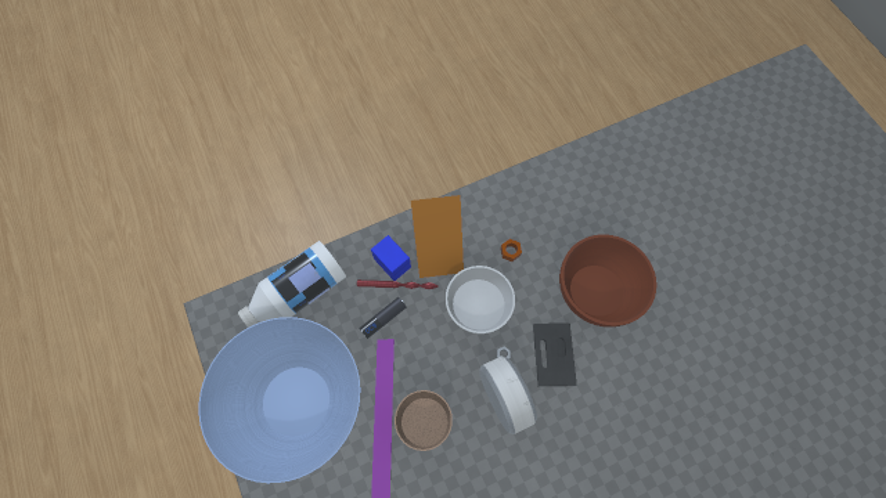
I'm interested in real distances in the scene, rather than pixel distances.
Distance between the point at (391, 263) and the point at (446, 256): 74 mm
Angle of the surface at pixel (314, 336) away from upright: 30°
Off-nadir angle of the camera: 21°
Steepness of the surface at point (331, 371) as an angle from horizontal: 50°
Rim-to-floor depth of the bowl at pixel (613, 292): 53 mm
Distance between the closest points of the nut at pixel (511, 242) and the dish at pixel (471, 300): 33 mm
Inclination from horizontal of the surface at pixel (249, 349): 58°
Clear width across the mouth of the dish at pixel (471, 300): 84 mm
